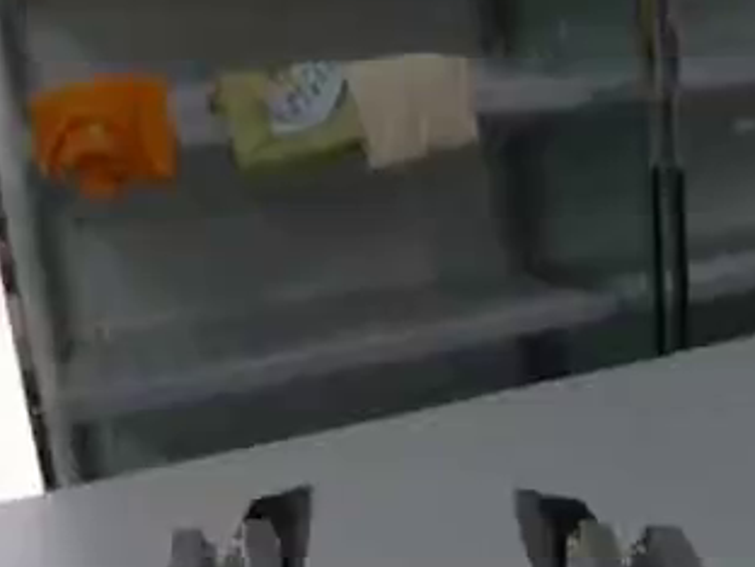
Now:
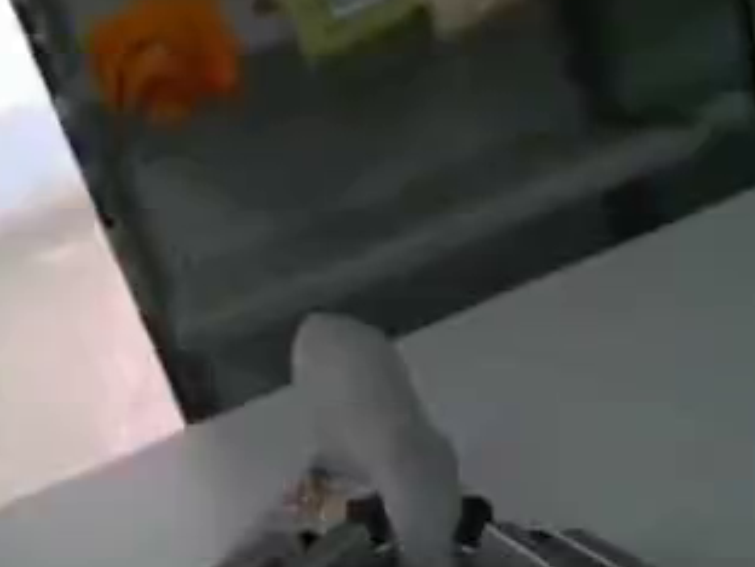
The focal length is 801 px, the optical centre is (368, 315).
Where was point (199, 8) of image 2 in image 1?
[146, 99]
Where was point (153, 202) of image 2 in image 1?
[77, 266]
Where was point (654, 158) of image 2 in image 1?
[555, 318]
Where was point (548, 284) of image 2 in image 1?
[382, 424]
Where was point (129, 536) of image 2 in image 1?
out of view
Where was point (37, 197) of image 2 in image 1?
out of view
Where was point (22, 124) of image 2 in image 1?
out of view
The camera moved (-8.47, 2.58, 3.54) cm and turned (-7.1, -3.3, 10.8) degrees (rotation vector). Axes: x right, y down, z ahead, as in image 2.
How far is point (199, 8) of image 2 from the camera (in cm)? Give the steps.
Same point in image 1: (146, 99)
Lens distortion: small
Corrected for the turn = (146, 99) rotated by (7.1, 3.3, -10.8) degrees = (141, 36)
Parallax in x = 141 - 199 = -58 px
Pixels from centre = 141 - 368 = -227 px
Depth = (focal length × move right - pixels from centre × move ahead) / parallax = (801 × (-8.47) - (-227) × 3.54) / (-58) = (-6784.47 - (-803.58)) / (-58) = -5980.89 / (-58) = 103.1 cm
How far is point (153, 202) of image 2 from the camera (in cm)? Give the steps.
Same point in image 1: (77, 266)
Lens distortion: small
Corrected for the turn = (77, 266) rotated by (7.1, 3.3, -10.8) degrees = (112, 219)
Parallax in x = 112 - 153 = -41 px
Pixels from centre = 112 - 368 = -256 px
Depth = (focal length × move right - pixels from centre × move ahead) / parallax = (801 × (-8.47) - (-256) × 3.54) / (-41) = (-6784.47 - (-906.24)) / (-41) = -5878.23 / (-41) = 143.4 cm
